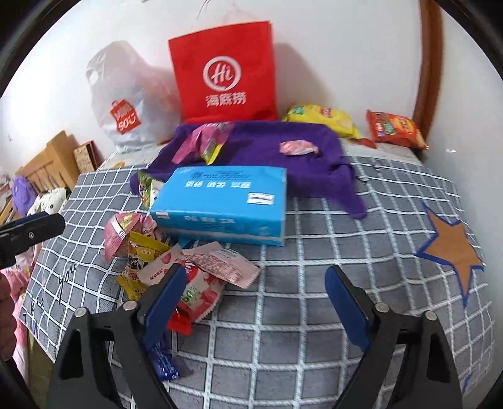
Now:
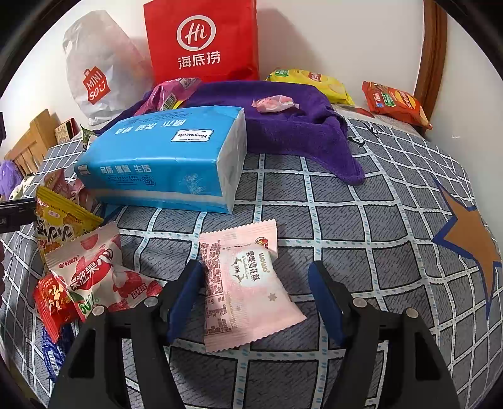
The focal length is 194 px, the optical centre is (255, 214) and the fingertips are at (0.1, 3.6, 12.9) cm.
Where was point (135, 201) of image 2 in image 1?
[209, 238]
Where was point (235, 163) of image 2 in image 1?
[283, 212]
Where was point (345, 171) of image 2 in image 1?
[353, 210]
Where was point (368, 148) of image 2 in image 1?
[370, 186]
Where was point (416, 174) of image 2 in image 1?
[407, 202]
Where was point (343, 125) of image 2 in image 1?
[352, 169]
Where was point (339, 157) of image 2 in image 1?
[349, 199]
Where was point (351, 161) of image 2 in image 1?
[357, 202]
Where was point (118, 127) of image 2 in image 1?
[186, 179]
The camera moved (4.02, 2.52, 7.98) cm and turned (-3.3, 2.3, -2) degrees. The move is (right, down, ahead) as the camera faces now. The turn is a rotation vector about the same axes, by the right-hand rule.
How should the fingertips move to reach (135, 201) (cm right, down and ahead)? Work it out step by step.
Same point in image 1: (209, 238)
Lens distortion: too large to triangulate
Depth ≈ 14.8 cm
Right of the camera ≈ -10.6 cm
Down from the camera ≈ -1.1 cm
Offset = (right, down, depth) - fingertips = (-10.6, -1.1, 14.8) - (0.1, 3.6, 12.9) = (-10.7, -4.7, 1.9) cm
Between the fingers? no
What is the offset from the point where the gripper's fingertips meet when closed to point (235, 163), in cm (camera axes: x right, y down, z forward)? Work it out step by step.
Same point in image 1: (283, 212)
Lens distortion: small
Corrected for the turn = (283, 212) rotated by (3.3, -2.3, 2) degrees = (275, 202)
Parallax in x = 275 - 235 = 40 px
Pixels from centre = 275 - 255 = 20 px
Depth = (focal length · move right - pixels from centre · move ahead) / parallax = (194 · 4.02 - 20 · 7.98) / 40 = (779.88 - 159.6) / 40 = 620.28 / 40 = 15.5 cm
Right of the camera = (x - centre x) · depth / focal length = (235 - 255) · 15.5 / 194 = -1.6 cm
Down from the camera = (y - centre y) · depth / focal length = (163 - 214) · 15.5 / 194 = -4.1 cm
Offset = (right, down, depth) - fingertips = (-1.6, -4.1, 15.5) - (0.1, 3.6, 12.9) = (-1.7, -7.7, 2.6) cm
Between the fingers? no
